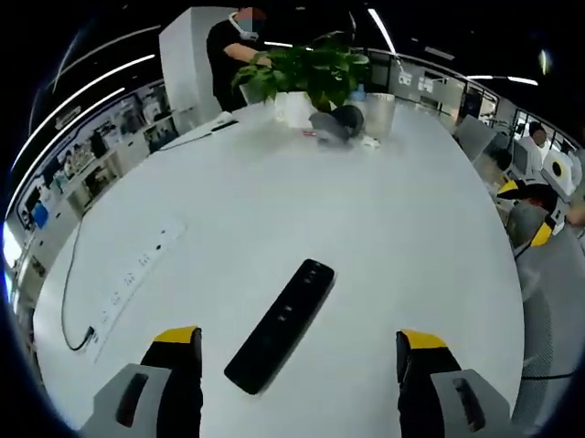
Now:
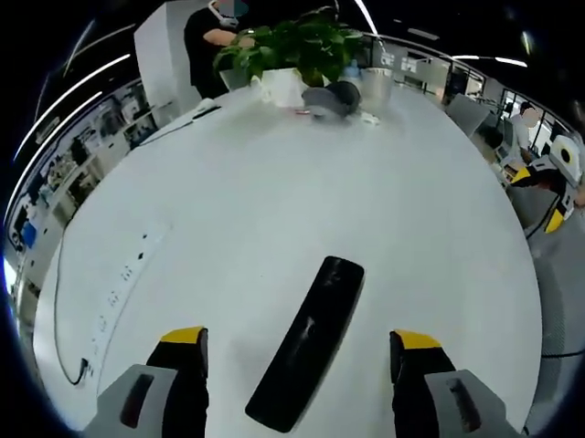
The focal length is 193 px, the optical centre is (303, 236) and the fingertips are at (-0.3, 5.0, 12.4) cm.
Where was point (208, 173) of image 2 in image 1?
[222, 184]
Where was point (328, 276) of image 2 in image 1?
[306, 275]
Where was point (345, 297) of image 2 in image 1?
[316, 293]
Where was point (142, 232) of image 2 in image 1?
[159, 228]
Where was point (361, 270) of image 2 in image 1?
[332, 272]
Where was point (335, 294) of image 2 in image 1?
[308, 289]
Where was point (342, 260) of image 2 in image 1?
[320, 264]
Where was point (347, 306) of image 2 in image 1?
[317, 300]
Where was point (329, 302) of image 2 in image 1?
[302, 295]
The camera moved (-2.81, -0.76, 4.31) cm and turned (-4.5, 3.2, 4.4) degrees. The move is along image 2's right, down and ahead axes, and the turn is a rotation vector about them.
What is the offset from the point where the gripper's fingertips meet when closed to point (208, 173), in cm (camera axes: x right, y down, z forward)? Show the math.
Match in image 1: (222, 184)
Lens distortion: too large to triangulate
Estimated depth ≈ 27.9 cm
Right of the camera ≈ -15.5 cm
Down from the camera ≈ -10.3 cm
From the fingertips = (right, down, depth) - fingertips = (-15.5, -10.3, 27.9) - (-0.3, 5.0, 12.4) = (-15.2, -15.3, 15.5) cm
Between the fingers? no
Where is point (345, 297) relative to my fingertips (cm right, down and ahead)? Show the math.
Match in image 1: (316, 293)
Lens distortion: small
Corrected for the turn = (316, 293) rotated by (4.5, -3.2, -4.4) degrees = (309, 276)
Parallax in x = 309 - 345 = -36 px
Pixels from centre = 309 - 303 = 6 px
Depth = (focal length · move right - pixels from centre · move ahead) / parallax = (193 · (-2.81) - 6 · 4.31) / (-36) = (-542.33 - 25.86) / (-36) = -568.19 / (-36) = 15.8 cm
Right of the camera ≈ 3.7 cm
Down from the camera ≈ 5.3 cm
From the fingertips = (right, down, depth) - fingertips = (3.7, 5.3, 15.8) - (-0.3, 5.0, 12.4) = (4.0, 0.3, 3.4) cm
Between the fingers? no
